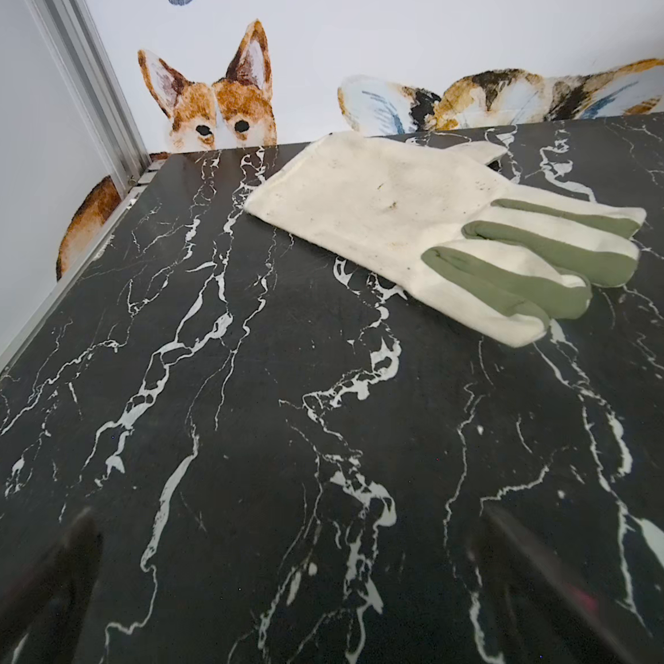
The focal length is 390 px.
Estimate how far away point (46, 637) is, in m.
0.080
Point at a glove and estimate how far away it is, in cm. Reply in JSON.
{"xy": [387, 201], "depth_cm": 30.1}
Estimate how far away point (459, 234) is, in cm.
26.0
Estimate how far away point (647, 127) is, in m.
0.321
